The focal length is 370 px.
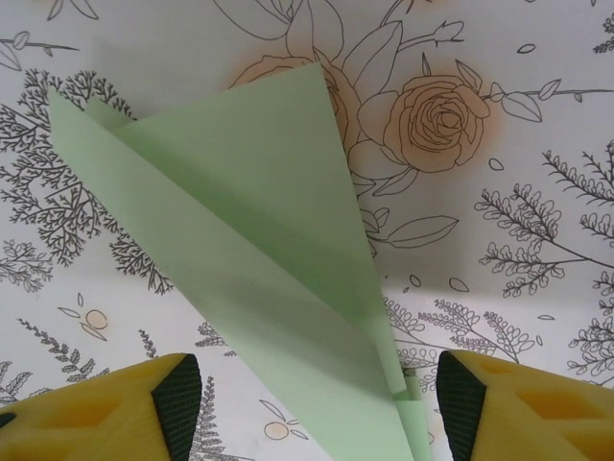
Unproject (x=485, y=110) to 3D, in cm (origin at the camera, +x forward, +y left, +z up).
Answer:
(10.0, -4.7, 3.2)

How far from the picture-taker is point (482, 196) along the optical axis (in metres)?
0.106

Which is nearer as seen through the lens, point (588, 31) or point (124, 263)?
point (588, 31)

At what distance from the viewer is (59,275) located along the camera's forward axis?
12.3 centimetres

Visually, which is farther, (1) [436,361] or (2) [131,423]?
(1) [436,361]

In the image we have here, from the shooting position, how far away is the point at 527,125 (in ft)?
0.330

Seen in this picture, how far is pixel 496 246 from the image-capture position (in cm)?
11.0

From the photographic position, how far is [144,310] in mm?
124

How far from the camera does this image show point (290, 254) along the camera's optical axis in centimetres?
10.9

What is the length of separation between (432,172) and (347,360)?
61 mm

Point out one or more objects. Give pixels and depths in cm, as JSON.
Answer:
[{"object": "paper plane", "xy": [259, 250], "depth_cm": 10.9}, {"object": "counter", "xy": [537, 144], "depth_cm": 10.1}]

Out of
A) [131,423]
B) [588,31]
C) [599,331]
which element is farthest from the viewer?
[599,331]

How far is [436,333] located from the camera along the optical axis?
4.66 inches

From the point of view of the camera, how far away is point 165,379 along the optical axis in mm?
75

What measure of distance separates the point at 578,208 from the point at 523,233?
1.6cm

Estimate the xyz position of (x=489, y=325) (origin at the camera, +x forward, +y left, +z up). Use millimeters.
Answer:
(116, -56, -29)

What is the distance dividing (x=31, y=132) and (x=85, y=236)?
3.5 centimetres
